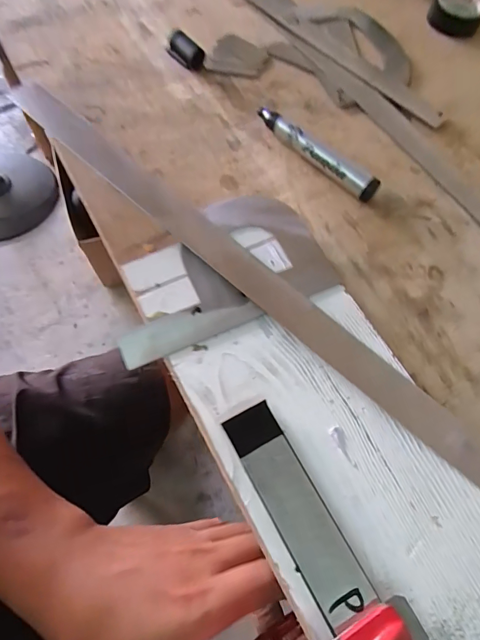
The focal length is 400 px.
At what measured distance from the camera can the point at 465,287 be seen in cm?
28.4

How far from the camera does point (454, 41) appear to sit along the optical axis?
39.4 centimetres

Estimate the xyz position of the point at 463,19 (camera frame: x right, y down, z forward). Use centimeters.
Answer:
(21.6, -28.8, 39.4)

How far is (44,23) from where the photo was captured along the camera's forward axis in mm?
410

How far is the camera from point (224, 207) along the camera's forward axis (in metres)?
0.29

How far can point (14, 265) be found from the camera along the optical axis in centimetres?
112.4

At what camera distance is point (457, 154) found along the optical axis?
1.111 feet

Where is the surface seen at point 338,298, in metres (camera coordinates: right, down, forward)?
(0.064, -0.013, 0.257)

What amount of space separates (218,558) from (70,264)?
3.482ft

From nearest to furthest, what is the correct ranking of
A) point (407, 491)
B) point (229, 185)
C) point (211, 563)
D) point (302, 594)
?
point (302, 594), point (407, 491), point (211, 563), point (229, 185)

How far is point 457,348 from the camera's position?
26.5 cm

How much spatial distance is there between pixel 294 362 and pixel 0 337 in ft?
3.41

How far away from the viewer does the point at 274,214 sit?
0.28m

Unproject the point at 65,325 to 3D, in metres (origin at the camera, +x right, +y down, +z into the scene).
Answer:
(-0.463, 0.020, 1.074)

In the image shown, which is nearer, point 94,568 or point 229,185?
point 94,568

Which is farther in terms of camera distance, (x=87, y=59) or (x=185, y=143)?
(x=87, y=59)

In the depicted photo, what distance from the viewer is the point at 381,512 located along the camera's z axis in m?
0.20

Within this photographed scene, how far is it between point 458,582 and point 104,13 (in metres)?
0.53

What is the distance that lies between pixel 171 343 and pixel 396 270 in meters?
0.17

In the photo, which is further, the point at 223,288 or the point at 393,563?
the point at 223,288

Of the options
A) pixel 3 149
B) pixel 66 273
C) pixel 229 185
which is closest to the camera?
pixel 229 185

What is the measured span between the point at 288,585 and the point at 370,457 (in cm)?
7.7

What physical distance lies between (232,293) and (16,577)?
202 mm
